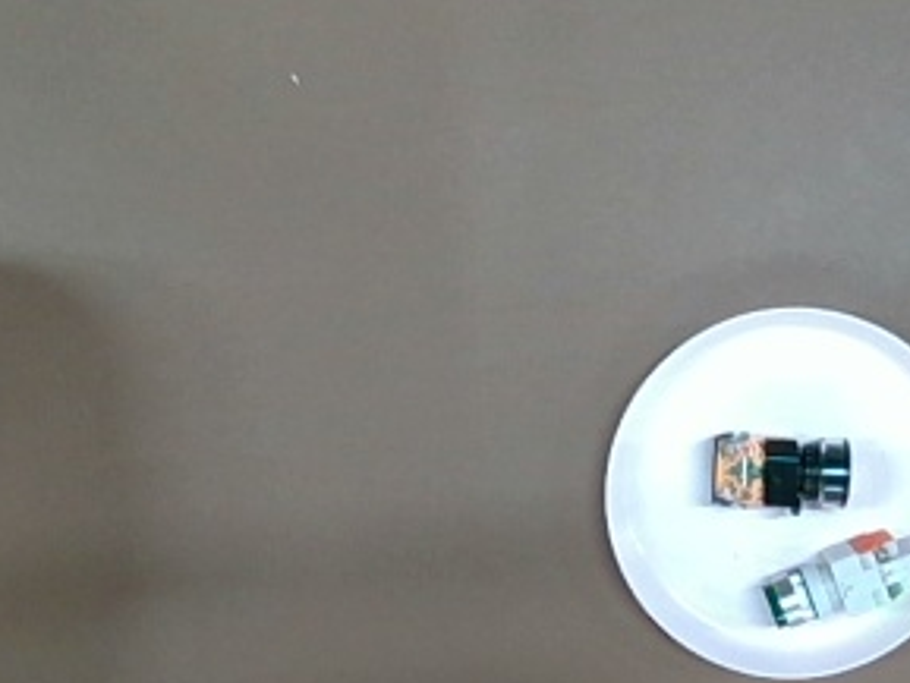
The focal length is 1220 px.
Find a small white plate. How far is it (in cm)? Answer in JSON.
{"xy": [791, 372], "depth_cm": 60.8}
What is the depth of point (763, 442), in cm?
60.2
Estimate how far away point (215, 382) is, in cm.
62.0
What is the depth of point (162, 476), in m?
0.627
